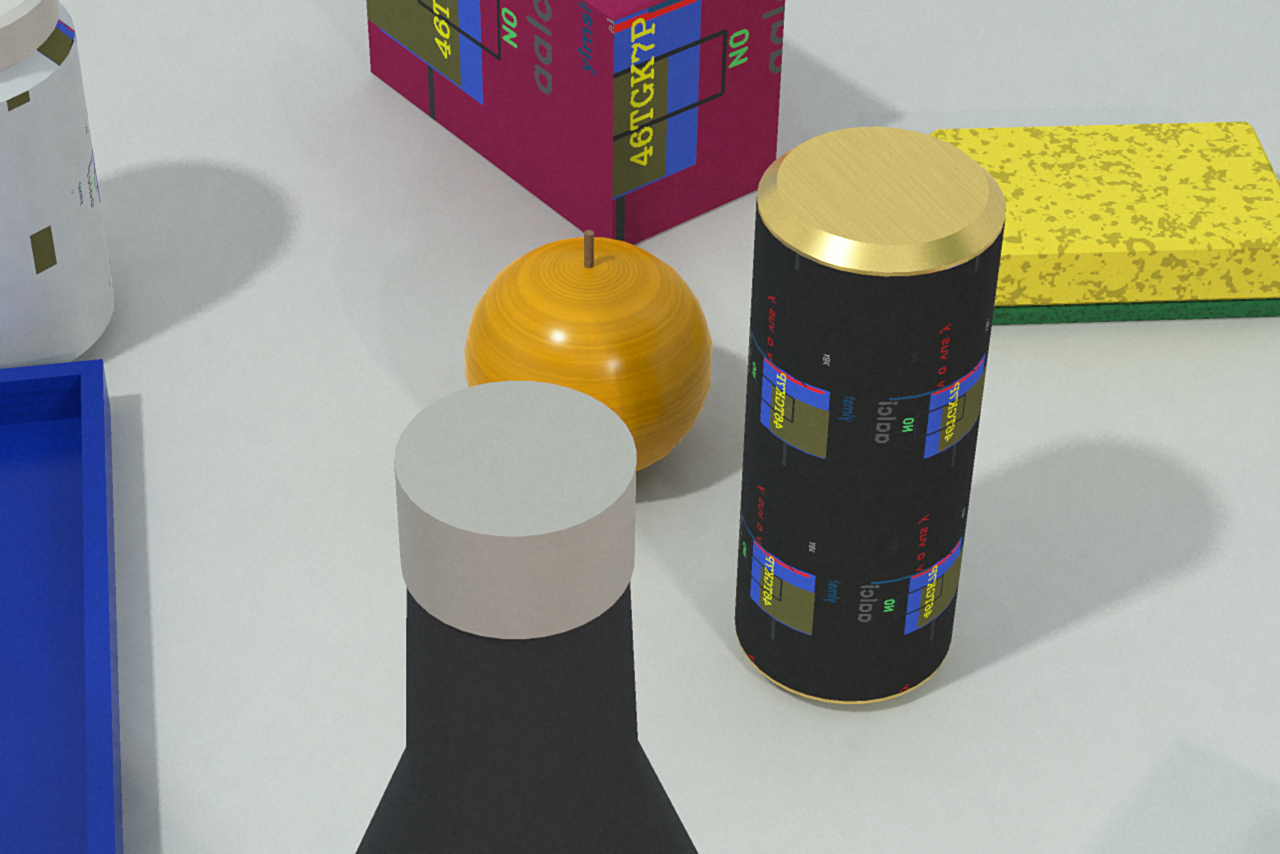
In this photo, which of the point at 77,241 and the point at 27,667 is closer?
the point at 27,667

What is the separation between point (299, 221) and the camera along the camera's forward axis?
0.75 meters

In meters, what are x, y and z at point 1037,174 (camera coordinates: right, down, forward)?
(0.115, -0.073, 0.728)

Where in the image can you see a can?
[863,408]

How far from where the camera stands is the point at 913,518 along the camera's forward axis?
559mm

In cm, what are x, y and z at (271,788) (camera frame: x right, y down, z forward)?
(-8.5, 8.3, 57.6)

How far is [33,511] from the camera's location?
64.5cm

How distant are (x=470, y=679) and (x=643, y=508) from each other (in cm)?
33.8

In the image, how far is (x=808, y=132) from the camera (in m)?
0.79

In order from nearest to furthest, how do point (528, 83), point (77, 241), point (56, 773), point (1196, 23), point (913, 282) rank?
point (913, 282), point (56, 773), point (77, 241), point (528, 83), point (1196, 23)

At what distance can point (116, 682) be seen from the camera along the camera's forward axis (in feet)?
1.95

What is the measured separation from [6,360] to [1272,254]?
351 millimetres

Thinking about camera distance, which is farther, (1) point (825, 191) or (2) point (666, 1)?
(2) point (666, 1)

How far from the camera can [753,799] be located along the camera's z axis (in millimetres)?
575

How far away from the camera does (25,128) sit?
63.8 centimetres

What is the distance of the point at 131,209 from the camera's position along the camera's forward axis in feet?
2.48

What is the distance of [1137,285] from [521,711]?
429 millimetres

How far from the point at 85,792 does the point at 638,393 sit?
16.5 centimetres
